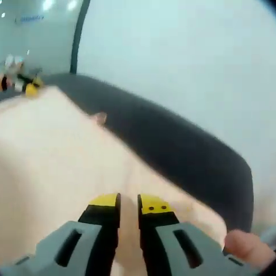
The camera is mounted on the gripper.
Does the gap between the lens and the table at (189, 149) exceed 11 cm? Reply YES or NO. YES
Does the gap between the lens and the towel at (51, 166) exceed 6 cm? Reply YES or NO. YES
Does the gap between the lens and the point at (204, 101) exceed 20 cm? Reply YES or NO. YES
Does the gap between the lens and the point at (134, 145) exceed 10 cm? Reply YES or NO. YES
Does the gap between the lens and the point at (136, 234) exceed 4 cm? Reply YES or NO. YES
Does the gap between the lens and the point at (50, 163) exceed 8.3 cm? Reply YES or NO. YES
